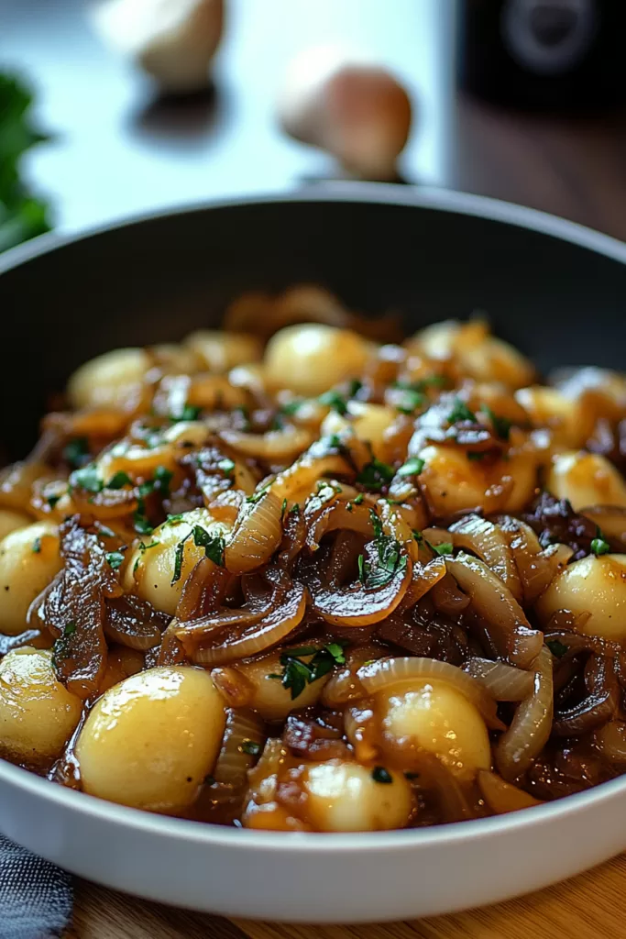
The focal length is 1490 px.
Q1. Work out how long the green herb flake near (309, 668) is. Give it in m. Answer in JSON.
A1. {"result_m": 0.018}

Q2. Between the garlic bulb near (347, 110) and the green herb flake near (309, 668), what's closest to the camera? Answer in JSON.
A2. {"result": "green herb flake"}

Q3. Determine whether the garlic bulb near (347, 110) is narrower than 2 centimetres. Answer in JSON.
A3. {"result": false}

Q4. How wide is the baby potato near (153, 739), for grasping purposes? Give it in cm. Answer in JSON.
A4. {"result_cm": 4.1}

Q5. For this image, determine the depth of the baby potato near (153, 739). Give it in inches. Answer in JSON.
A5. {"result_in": 14.4}

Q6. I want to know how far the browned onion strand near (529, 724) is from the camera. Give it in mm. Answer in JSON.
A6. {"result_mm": 375}

